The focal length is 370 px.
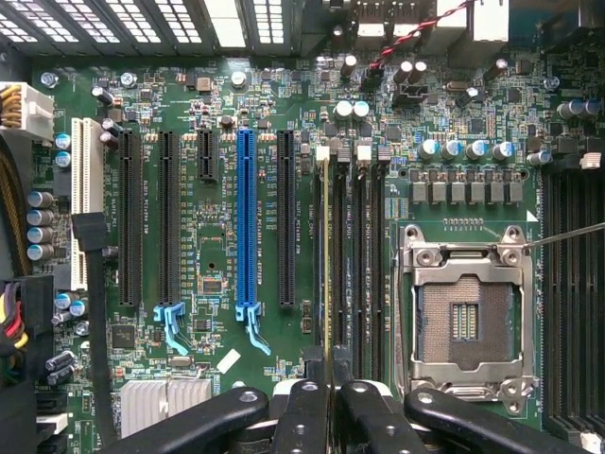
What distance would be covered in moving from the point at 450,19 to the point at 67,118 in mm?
202

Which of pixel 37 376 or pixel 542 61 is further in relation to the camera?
pixel 542 61

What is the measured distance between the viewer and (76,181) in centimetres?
18.4

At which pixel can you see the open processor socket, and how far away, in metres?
(468, 321), 0.199 metres

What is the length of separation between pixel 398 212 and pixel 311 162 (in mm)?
54

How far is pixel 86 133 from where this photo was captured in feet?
0.607

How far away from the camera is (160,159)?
0.636 ft

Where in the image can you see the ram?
(326, 256)

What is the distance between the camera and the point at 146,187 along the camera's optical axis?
19.9 cm

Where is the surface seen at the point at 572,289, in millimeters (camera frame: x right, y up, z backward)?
(149, -32, -202)

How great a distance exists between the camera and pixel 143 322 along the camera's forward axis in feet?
0.651

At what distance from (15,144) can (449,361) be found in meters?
0.252

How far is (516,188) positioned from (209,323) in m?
0.180

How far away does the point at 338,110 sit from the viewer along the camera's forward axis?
0.194 m

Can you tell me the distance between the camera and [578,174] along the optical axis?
0.652 feet

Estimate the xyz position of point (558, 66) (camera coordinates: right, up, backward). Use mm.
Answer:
(143, 92, -205)

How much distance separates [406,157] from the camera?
0.202m
